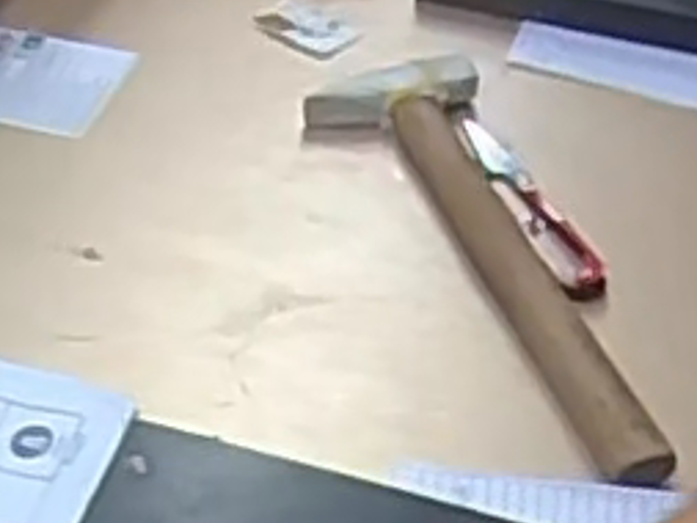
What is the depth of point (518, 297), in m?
0.63
